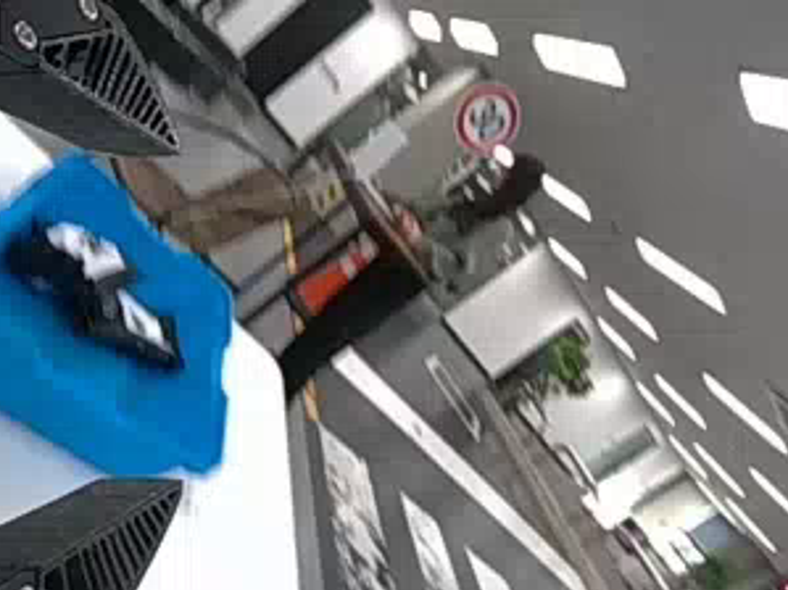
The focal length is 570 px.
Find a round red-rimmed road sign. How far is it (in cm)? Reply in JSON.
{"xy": [488, 114], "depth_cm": 392.2}
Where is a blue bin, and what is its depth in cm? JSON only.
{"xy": [77, 401], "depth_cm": 40.0}
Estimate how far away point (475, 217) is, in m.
2.511
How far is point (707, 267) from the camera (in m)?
4.459
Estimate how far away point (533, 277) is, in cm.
783.6
